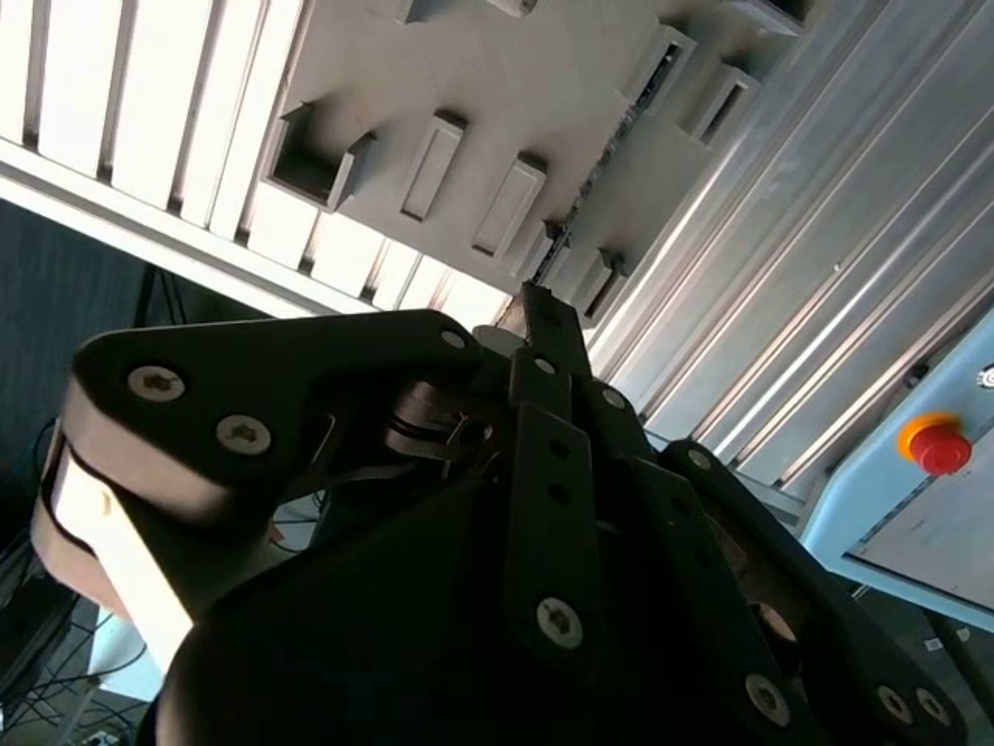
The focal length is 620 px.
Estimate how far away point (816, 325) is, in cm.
37.4
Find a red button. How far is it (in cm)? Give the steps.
Position in the image: (940, 449)
Endpoints: (923, 429), (958, 469)
Apparent size = sqrt((958 - 923)**2 + (469 - 429)**2) = 53 px
True size ~ 3.0 cm
Distance = focal length * true size / apparent size = 620 * 3.0 / 53 = 35.1 cm
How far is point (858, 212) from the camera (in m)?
0.336
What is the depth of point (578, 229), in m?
0.342
